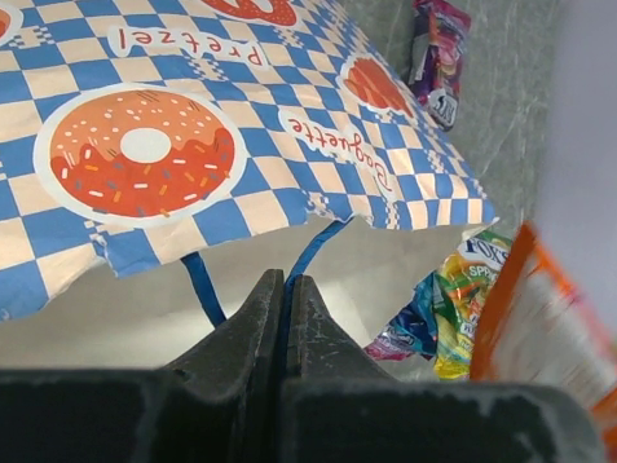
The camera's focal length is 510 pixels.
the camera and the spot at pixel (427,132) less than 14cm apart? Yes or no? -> no
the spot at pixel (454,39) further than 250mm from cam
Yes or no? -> yes
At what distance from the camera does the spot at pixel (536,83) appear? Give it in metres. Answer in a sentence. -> Looking through the camera, the spot at pixel (536,83) is about 0.796m away.
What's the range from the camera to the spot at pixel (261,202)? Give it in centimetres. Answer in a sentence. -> The distance between the lens and the spot at pixel (261,202) is 14.5cm.
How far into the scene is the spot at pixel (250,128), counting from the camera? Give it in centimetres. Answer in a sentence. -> In this image, the depth of the spot at pixel (250,128) is roughly 15.8cm.
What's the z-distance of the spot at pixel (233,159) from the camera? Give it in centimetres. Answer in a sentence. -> The spot at pixel (233,159) lies at roughly 14.7cm from the camera.
